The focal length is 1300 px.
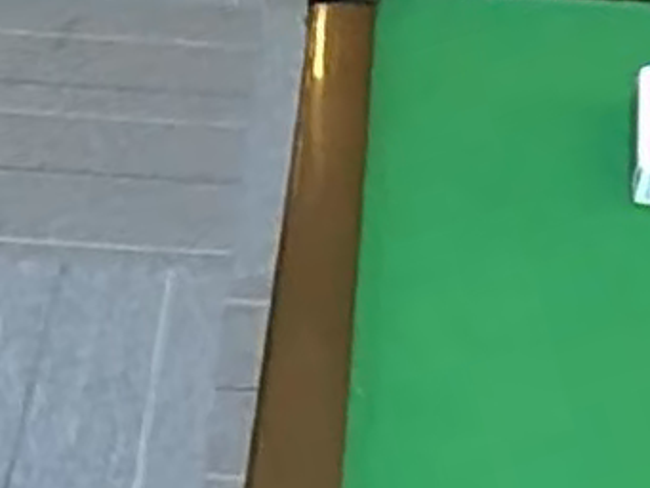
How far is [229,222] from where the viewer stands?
1.387 m

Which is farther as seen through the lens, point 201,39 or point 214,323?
point 201,39

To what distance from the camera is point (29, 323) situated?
128.9 centimetres

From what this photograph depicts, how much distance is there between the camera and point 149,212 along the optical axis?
1.399 metres

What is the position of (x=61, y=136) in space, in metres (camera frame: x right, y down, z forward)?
(-0.305, -0.125, 1.489)

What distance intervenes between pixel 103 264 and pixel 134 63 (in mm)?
344

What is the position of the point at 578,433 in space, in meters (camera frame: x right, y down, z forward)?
(0.075, 0.056, 0.394)

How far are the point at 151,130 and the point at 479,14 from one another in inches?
40.08

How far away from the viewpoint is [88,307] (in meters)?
1.305

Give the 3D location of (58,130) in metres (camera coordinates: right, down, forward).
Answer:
(-0.311, -0.132, 1.496)

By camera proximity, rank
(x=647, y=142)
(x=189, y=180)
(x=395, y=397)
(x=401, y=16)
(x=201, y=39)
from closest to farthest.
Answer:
(x=395, y=397) → (x=647, y=142) → (x=401, y=16) → (x=189, y=180) → (x=201, y=39)

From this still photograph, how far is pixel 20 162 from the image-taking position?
144.4cm

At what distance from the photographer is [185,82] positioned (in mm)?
1579

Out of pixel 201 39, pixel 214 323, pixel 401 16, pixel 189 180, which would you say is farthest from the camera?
pixel 201 39

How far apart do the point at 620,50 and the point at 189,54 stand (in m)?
1.144

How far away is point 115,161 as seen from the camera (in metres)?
1.456

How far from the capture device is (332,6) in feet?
1.743

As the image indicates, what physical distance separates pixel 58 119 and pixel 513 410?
1190 mm

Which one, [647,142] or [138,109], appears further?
[138,109]

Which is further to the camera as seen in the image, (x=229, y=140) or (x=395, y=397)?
(x=229, y=140)

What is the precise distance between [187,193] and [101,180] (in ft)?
0.323

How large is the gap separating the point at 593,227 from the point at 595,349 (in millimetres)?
51

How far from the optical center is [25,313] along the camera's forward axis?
50.98 inches
